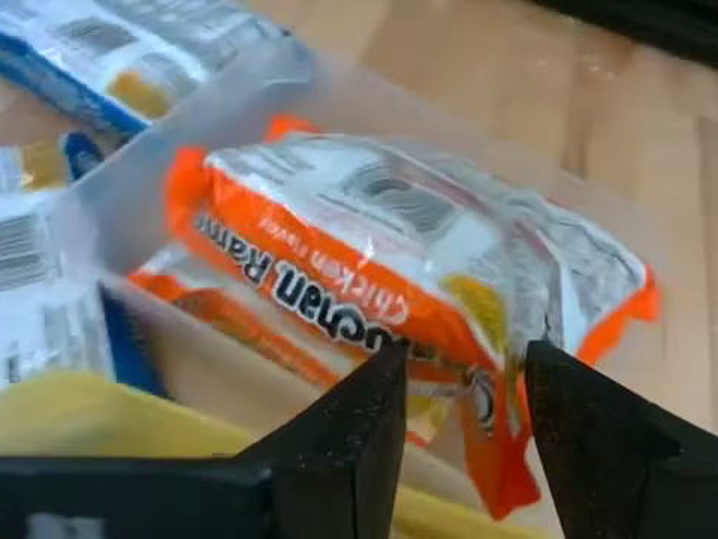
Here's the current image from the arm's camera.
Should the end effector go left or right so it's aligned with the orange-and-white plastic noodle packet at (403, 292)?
left

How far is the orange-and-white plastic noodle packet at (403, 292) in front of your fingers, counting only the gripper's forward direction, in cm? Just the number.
0.7

